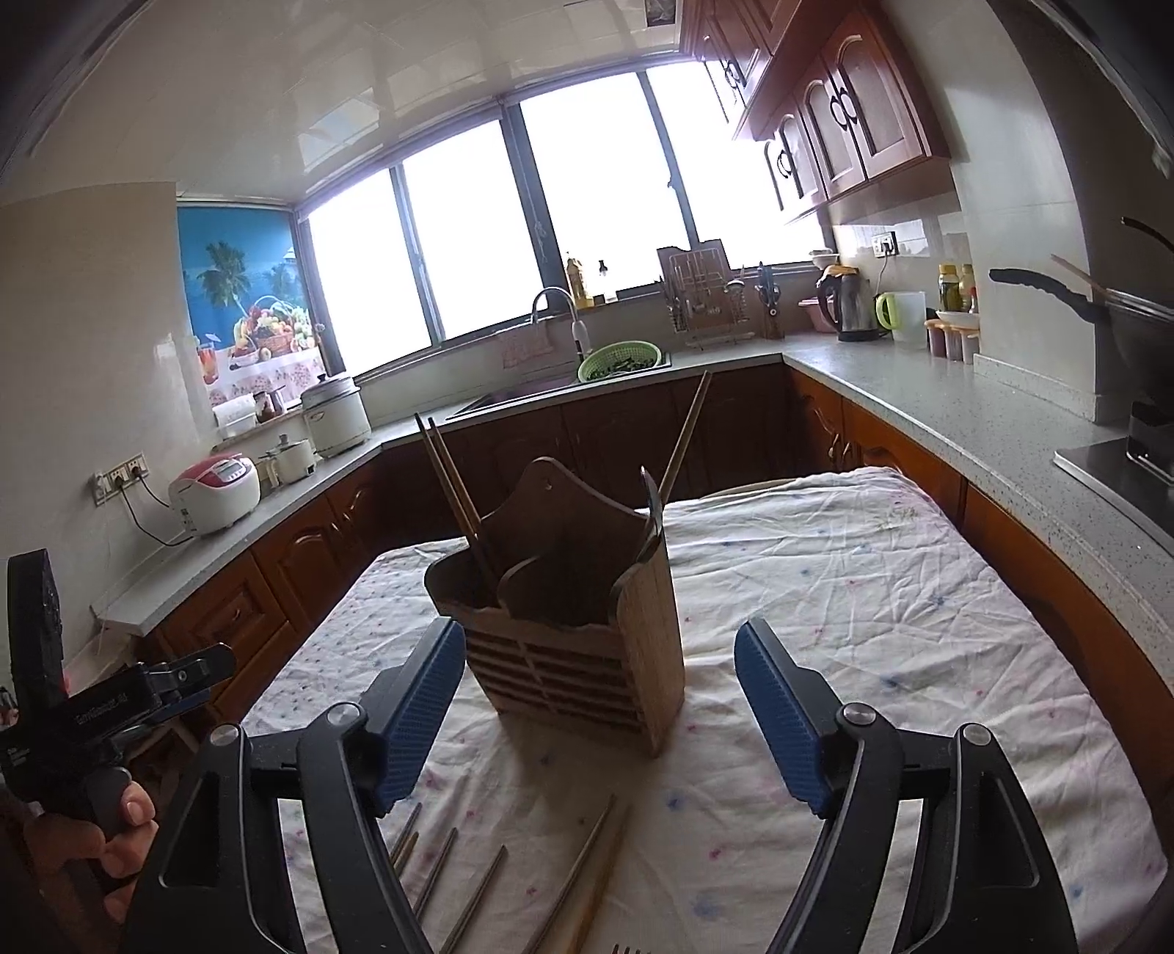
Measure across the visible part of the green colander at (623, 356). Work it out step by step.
Physical size ≈ 30.7 cm
Edge pixels: (578, 367), (659, 349)
Apparent size = √((659 − 578)² + (367 − 349)²) = 83 px
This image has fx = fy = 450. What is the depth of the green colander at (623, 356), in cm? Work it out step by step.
Depth = focal length × physical size ÷ apparent size = 450 × 30.7 ÷ 83 = 166.4 cm
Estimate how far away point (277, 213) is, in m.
1.634
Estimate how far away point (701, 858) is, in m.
0.186
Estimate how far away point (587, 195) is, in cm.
173.1
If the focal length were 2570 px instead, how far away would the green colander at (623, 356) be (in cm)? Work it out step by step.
Depth = focal length × physical size ÷ apparent size = 2570 × 30.7 ÷ 83 = 950.6 cm
